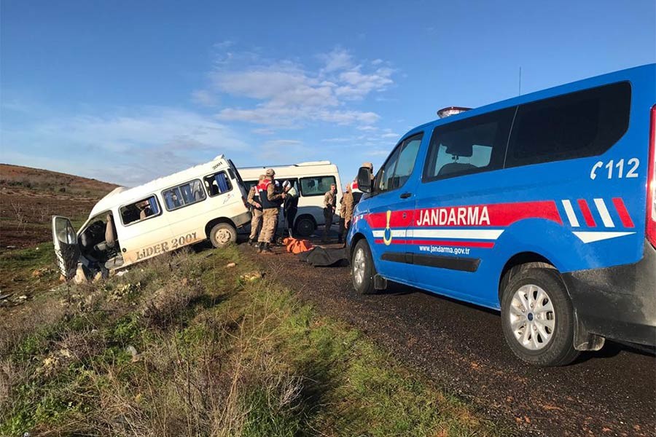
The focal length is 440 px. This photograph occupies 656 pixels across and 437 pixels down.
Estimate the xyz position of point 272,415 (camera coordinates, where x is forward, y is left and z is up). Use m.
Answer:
(2.79, 0.35, -1.24)

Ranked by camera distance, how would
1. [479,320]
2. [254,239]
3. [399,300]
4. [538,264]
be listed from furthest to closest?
[254,239]
[399,300]
[479,320]
[538,264]

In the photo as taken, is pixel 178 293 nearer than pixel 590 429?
No

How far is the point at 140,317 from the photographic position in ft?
20.0

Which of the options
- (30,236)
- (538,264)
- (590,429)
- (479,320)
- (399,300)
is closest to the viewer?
(590,429)

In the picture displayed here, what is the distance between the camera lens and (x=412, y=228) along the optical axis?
487 cm

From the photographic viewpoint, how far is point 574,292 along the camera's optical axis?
114 inches

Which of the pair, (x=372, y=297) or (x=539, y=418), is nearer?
(x=539, y=418)

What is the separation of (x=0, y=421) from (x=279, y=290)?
3.52 metres

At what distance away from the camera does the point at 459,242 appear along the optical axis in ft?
13.2

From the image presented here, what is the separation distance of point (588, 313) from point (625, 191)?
2.62ft

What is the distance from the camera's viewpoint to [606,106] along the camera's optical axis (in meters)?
2.91

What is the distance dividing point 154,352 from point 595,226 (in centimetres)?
399

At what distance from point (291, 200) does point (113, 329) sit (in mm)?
8665

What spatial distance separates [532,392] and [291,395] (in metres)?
1.59

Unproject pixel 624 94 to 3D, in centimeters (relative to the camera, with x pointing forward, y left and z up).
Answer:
(281, -188, 79)

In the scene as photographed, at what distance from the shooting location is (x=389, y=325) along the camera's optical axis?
4609 millimetres

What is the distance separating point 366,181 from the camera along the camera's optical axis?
6117mm

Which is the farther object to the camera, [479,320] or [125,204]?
[125,204]

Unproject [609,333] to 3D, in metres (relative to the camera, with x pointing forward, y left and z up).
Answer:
(2.73, -1.74, -0.71)

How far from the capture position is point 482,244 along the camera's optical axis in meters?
3.76

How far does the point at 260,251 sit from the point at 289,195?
3.30 m

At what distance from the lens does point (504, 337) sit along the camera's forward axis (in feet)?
12.4
